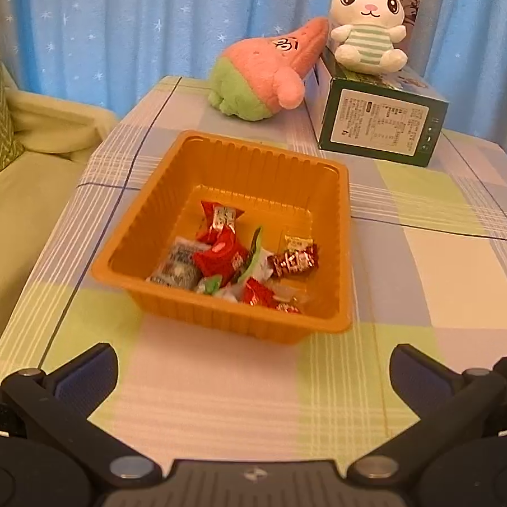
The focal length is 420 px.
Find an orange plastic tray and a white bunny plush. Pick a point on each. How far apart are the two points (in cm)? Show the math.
Orange plastic tray: pixel (288, 193), depth ~ 53.7 cm
White bunny plush: pixel (366, 11), depth ~ 57.5 cm
Difference across the image ~ 33.4 cm
Depth difference = 57.5 - 53.7 = 3.8 cm
Straight-line distance = sqrt(difference across the image**2 + depth difference**2) = sqrt(33.4**2 + 3.8**2) = 33.6 cm
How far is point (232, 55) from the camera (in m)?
0.68
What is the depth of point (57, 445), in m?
0.07
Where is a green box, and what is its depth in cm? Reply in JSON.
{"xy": [391, 117], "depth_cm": 63.9}
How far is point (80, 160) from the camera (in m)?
1.16
